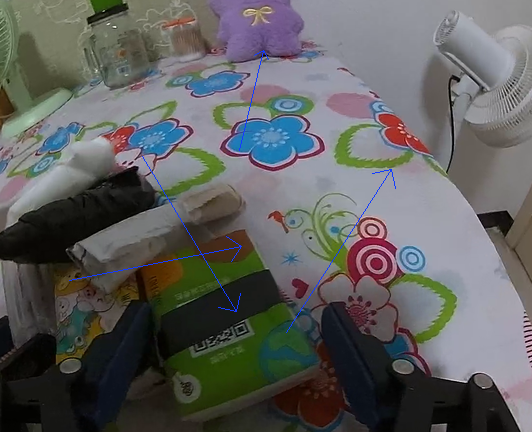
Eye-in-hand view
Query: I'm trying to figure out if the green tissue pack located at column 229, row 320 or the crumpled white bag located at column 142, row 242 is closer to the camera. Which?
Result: The green tissue pack is closer to the camera.
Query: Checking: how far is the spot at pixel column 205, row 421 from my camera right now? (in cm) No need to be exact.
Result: I'd say 10 cm.
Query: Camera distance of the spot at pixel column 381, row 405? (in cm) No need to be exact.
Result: 6 cm.
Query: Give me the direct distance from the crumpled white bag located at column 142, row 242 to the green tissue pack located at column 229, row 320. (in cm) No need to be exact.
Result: My estimate is 5 cm.
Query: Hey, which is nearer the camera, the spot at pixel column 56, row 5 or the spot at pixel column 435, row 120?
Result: The spot at pixel column 56, row 5 is closer.
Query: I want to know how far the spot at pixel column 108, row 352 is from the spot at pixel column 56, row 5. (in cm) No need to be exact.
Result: Somewhere around 69 cm.
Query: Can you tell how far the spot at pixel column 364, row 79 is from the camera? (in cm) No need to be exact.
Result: Roughly 59 cm.
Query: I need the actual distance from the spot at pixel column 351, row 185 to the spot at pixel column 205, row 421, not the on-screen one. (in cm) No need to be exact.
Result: Close to 16 cm.
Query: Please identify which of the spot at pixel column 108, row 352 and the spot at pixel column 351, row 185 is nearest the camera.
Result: Closer: the spot at pixel column 108, row 352
